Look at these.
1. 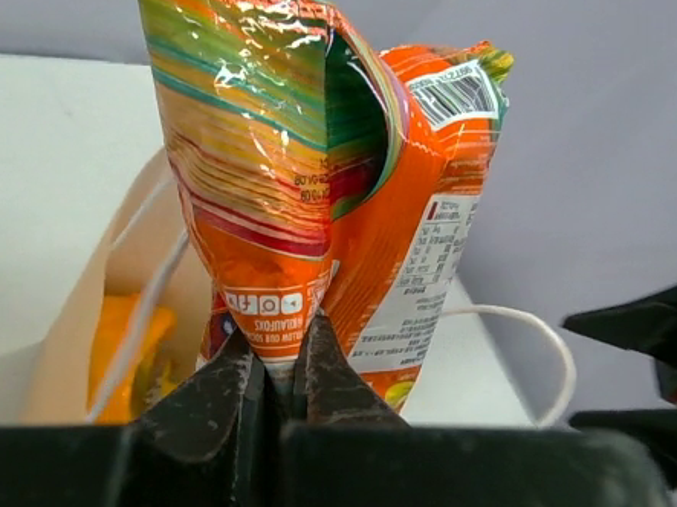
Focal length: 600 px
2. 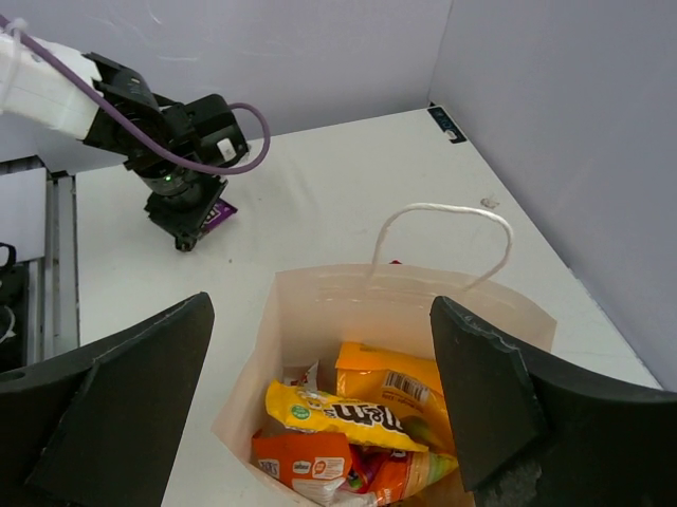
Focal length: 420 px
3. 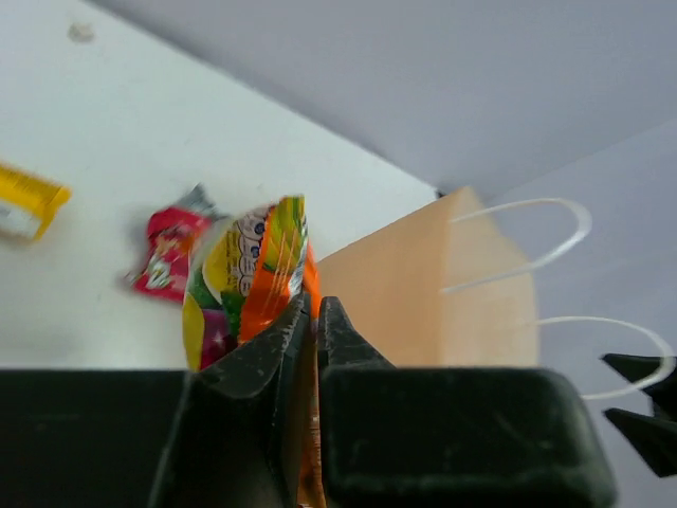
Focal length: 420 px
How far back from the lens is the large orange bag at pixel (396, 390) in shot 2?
about 380 mm
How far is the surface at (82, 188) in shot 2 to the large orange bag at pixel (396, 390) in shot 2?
about 600 mm
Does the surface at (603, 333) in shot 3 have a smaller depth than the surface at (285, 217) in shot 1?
no
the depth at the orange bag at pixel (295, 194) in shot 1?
about 108 mm
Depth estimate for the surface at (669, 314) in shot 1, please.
about 437 mm
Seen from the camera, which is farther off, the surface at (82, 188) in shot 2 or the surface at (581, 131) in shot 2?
the surface at (82, 188) in shot 2
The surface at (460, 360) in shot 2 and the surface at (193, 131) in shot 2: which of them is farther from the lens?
the surface at (193, 131) in shot 2
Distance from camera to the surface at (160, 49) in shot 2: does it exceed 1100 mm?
no
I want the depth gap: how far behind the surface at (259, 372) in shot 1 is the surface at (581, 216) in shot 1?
about 666 mm
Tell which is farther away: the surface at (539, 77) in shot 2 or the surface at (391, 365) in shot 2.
the surface at (539, 77) in shot 2
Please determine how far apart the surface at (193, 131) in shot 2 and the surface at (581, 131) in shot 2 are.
about 515 mm
